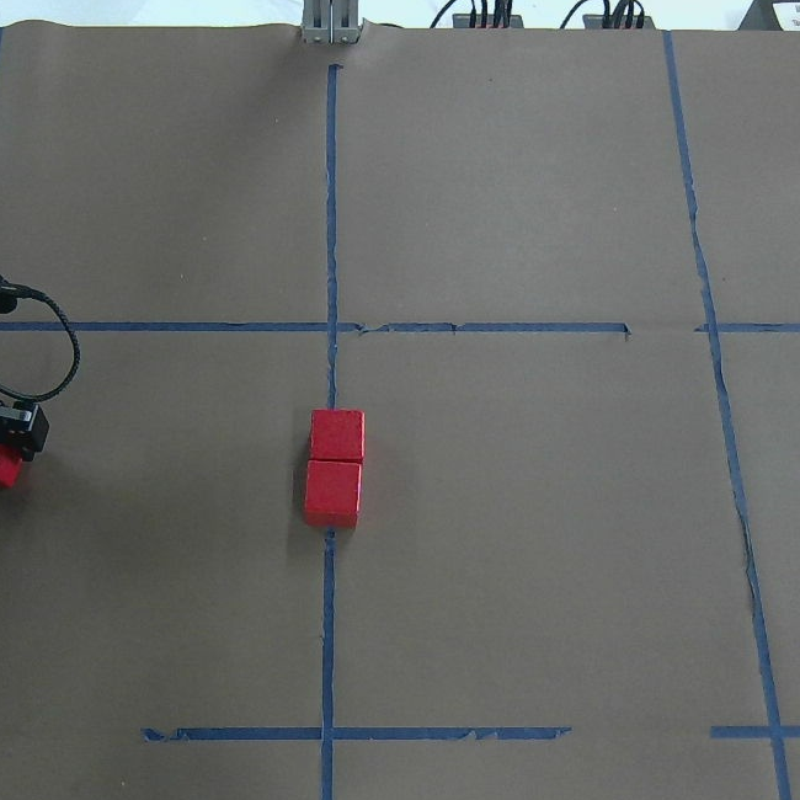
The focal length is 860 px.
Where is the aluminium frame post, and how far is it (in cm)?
(329, 15), 99.2 cm
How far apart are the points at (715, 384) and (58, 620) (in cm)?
68.4
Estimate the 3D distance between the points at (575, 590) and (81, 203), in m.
0.66
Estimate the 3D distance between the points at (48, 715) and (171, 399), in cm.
31.5
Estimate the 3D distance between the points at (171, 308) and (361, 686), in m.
0.43
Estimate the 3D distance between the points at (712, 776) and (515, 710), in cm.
17.5
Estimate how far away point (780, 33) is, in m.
1.04
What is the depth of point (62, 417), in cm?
85.9
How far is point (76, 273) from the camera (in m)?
0.92
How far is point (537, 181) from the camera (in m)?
0.97
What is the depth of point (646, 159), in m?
0.98
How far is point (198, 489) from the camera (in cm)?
83.6
